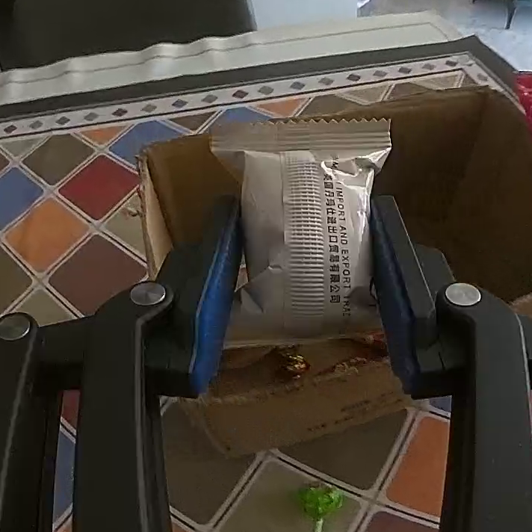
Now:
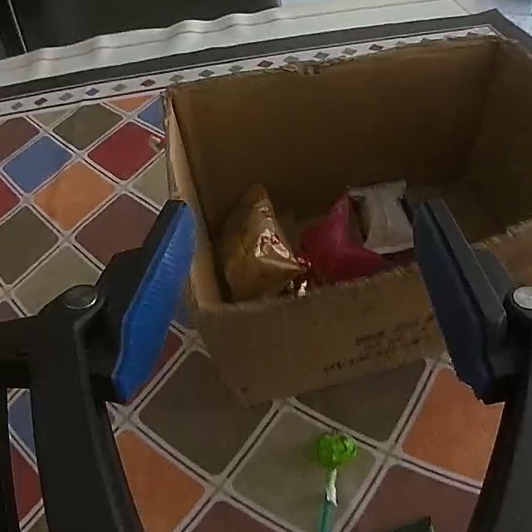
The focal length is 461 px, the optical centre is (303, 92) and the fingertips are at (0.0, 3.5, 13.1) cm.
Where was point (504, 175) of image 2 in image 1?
[488, 226]
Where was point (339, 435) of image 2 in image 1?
[324, 486]
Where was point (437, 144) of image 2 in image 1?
[419, 192]
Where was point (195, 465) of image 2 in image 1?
[182, 514]
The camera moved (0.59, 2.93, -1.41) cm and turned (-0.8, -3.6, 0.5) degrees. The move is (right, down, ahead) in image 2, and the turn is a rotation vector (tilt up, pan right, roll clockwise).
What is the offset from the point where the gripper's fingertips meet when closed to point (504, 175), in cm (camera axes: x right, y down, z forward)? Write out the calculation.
Match in image 1: (488, 226)
Lens distortion: too large to triangulate
Depth ~ 32.6 cm
Right of the camera ~ 15.4 cm
Down from the camera ~ 6.4 cm
Offset = (right, down, depth) - fingertips = (15.4, 6.4, 32.6) - (0.0, 3.5, 13.1) = (15.4, 2.9, 19.5) cm
Is that point where the fingertips would close? no
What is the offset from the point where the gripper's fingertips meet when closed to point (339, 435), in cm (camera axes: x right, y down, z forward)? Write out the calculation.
Match in image 1: (324, 486)
Lens distortion: too large to triangulate
Depth ~ 20.7 cm
Right of the camera ~ 2.0 cm
Down from the camera ~ 19.4 cm
Offset = (right, down, depth) - fingertips = (2.0, 19.4, 20.7) - (0.0, 3.5, 13.1) = (2.0, 15.9, 7.6) cm
Is that point where the fingertips would close? no
